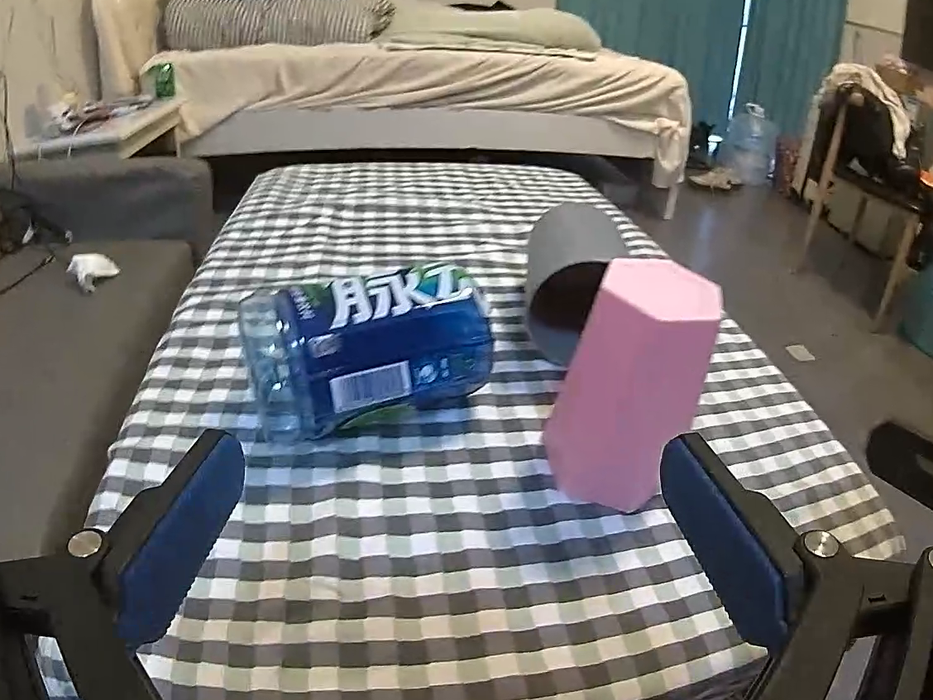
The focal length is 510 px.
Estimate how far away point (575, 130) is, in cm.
168.1
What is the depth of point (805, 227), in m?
2.05
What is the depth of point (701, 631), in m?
0.14
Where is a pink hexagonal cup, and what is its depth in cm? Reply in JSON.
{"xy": [633, 383], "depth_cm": 17.7}
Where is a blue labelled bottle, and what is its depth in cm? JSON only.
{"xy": [343, 350], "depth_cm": 20.2}
